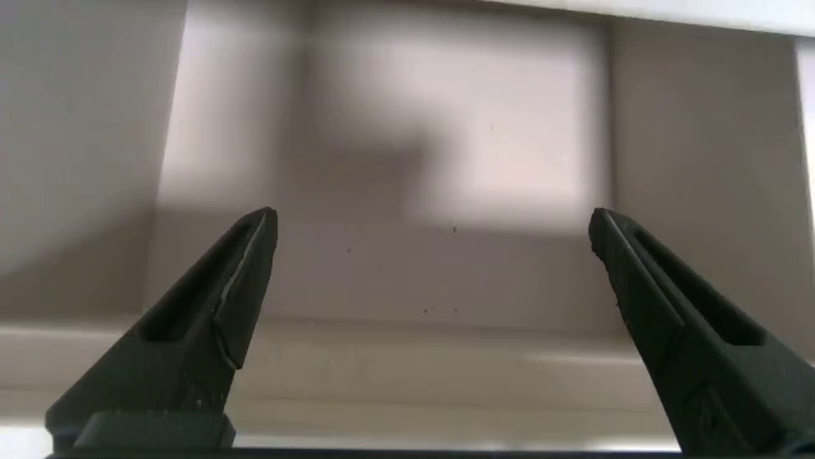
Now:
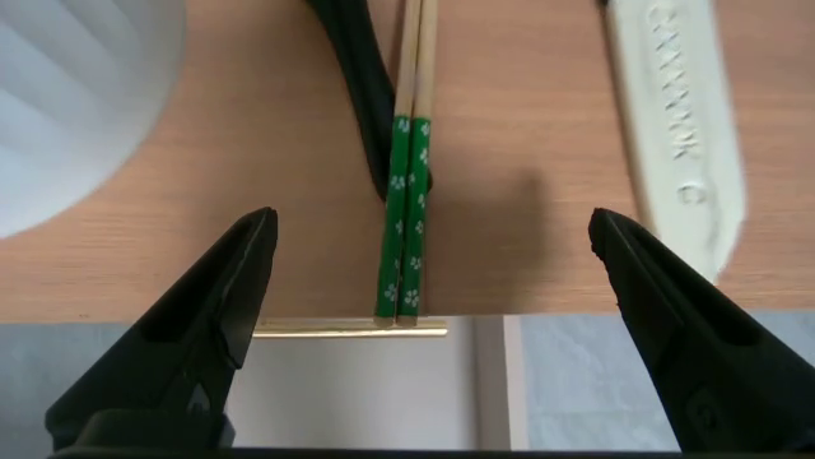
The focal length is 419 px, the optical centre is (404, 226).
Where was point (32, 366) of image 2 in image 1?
out of view
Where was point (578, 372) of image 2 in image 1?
hidden
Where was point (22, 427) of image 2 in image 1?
out of view
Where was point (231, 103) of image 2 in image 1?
out of view
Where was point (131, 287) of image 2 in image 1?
out of view
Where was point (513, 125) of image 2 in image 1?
out of view
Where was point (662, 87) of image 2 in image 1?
out of view
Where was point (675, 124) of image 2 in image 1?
out of view
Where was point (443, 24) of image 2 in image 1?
out of view
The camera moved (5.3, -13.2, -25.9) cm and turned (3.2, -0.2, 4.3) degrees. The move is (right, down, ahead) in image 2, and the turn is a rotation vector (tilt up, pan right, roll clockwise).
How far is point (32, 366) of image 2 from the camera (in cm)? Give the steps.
In image 1: out of view, so can't triangulate
Depth ≈ 83.3 cm
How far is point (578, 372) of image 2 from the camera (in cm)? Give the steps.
In image 1: hidden, so can't triangulate
Depth ≈ 93.7 cm
